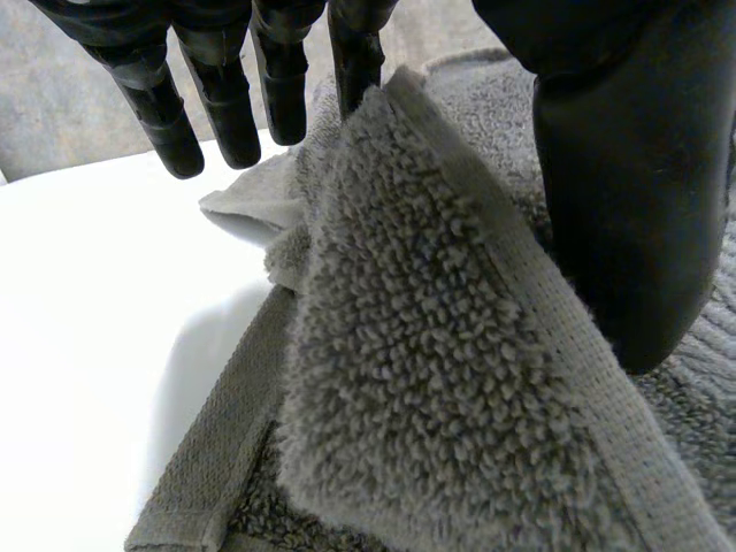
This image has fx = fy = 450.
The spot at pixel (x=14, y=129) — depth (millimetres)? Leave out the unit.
608
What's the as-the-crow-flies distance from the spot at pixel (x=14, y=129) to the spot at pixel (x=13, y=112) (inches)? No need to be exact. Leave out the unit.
1
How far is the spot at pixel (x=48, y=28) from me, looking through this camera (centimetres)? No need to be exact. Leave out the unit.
57
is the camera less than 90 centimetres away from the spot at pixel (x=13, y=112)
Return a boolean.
True
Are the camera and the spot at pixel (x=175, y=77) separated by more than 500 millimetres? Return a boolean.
True
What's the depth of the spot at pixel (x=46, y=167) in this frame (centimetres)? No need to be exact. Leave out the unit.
64
